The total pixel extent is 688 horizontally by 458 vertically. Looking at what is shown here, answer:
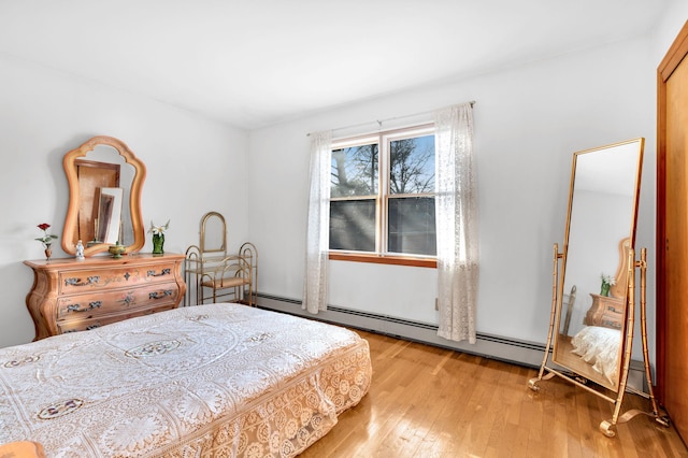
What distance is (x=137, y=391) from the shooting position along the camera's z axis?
1.28 m

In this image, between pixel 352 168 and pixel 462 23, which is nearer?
pixel 462 23

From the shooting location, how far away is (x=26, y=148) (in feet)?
8.82

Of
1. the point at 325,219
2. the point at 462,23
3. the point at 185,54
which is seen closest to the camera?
the point at 462,23

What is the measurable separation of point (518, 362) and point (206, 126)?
14.1 feet

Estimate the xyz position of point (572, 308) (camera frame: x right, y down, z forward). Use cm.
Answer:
(162, 56, 225)

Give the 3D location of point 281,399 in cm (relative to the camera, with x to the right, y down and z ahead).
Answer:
(-30, 81, 150)

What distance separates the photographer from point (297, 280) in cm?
409

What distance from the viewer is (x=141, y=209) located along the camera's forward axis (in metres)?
3.42

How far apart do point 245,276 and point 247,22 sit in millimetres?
3155

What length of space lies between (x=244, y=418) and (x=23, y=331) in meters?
2.70

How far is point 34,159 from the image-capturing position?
2.73 meters

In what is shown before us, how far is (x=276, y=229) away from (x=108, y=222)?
6.02ft

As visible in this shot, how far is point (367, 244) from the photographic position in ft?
12.0

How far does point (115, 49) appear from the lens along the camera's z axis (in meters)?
2.51

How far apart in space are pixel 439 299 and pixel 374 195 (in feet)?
4.31

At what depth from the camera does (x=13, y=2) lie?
1.99 m

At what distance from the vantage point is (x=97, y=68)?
2.81 metres

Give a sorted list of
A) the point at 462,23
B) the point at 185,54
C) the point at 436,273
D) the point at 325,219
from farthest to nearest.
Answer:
the point at 325,219
the point at 436,273
the point at 185,54
the point at 462,23

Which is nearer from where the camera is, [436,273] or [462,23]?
[462,23]

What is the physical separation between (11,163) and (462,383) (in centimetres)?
402

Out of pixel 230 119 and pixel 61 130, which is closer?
pixel 61 130

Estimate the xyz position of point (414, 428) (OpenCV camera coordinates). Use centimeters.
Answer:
(41, 115, 183)
